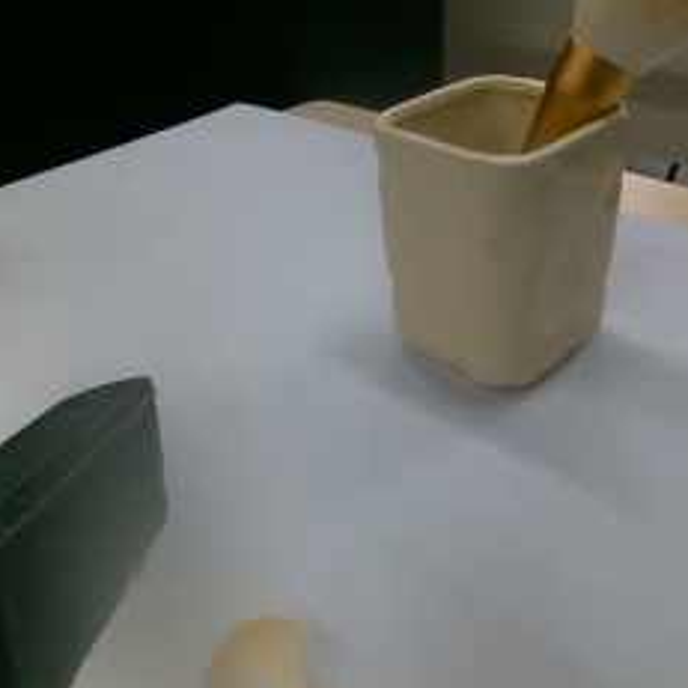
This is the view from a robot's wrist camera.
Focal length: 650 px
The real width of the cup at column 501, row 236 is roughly 9.5 cm.
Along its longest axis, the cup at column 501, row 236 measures 13.5 cm.
